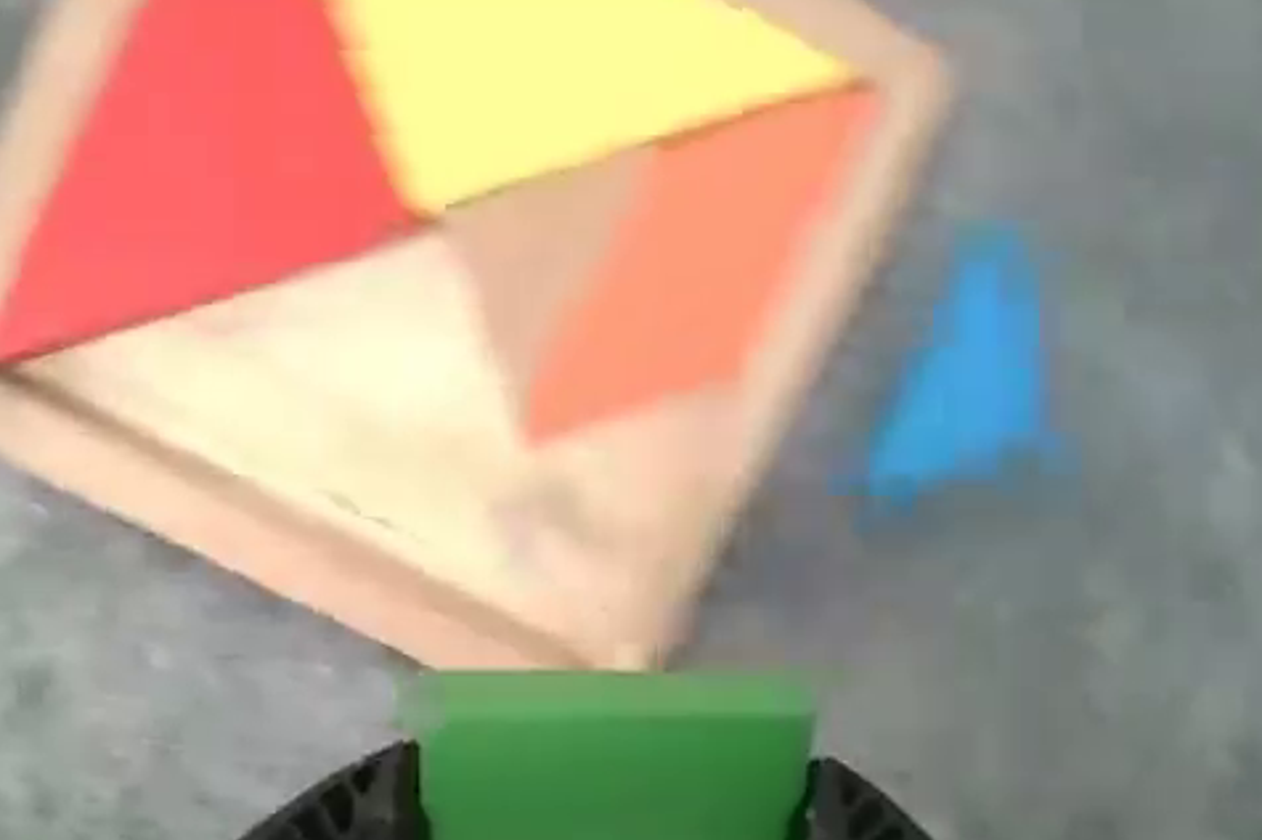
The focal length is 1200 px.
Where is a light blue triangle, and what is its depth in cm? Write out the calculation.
Pixel: (969, 374)
Opposite edges: (935, 486), (1033, 274)
Span in the image = √((1033 - 935)² + (486 - 274)²) = 234 px
True span ≈ 3.7 cm
Depth = focal length × true span / span in the image = 1200 × 3.7 / 234 = 19.0 cm
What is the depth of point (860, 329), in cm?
19.9
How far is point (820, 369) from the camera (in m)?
0.20
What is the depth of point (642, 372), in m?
0.19
